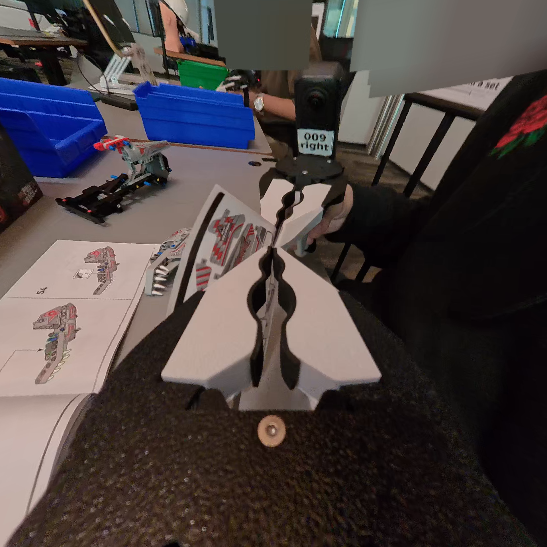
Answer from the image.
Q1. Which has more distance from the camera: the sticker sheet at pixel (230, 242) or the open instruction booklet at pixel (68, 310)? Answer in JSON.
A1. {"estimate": "open instruction booklet"}

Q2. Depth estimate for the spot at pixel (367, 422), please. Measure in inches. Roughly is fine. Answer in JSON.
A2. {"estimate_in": 2}

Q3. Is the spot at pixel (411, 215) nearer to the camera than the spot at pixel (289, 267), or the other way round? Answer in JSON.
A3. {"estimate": "spot at pixel (289, 267)"}

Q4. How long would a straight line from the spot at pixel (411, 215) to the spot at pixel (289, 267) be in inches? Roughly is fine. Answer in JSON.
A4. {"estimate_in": 12}

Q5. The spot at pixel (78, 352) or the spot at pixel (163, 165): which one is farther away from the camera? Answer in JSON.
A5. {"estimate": "spot at pixel (163, 165)"}

